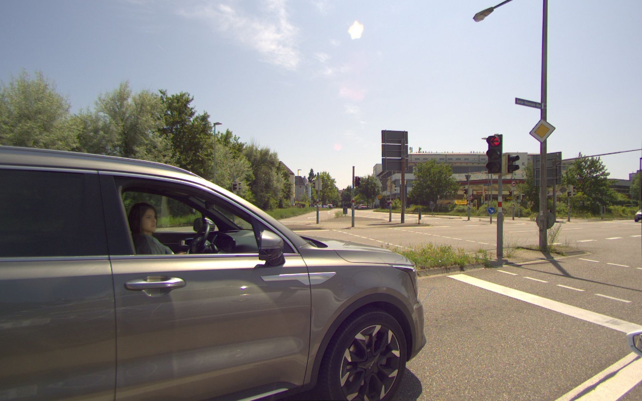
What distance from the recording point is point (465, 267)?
759cm

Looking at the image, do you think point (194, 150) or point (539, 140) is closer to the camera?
point (539, 140)

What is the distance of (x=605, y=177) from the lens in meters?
50.1

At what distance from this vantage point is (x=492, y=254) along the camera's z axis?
9.50 meters

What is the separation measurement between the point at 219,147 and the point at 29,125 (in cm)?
1678

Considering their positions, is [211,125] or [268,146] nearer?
[211,125]

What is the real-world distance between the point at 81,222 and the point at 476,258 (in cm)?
840

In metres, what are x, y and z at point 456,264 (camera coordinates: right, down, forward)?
(3.09, 1.37, 7.65)

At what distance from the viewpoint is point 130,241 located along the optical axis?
2.54 m

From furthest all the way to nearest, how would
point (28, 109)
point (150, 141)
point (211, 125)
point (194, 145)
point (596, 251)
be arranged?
1. point (211, 125)
2. point (194, 145)
3. point (150, 141)
4. point (28, 109)
5. point (596, 251)

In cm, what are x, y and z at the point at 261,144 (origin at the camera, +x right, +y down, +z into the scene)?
(-831, -755, 4447)

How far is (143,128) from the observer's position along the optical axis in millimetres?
23907

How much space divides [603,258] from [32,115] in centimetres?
2520

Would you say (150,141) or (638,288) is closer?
(638,288)

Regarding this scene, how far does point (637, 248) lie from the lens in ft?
37.3

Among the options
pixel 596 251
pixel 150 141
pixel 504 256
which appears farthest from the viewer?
pixel 150 141

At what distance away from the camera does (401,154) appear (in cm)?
2479

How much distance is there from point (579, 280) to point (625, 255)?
4.98 meters

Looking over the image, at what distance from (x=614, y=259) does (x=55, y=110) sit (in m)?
24.7

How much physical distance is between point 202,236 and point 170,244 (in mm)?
304

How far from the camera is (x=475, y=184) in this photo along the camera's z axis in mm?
67933

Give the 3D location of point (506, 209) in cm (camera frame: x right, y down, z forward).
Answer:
(2738, 92, 4924)

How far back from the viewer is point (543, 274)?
6.96m
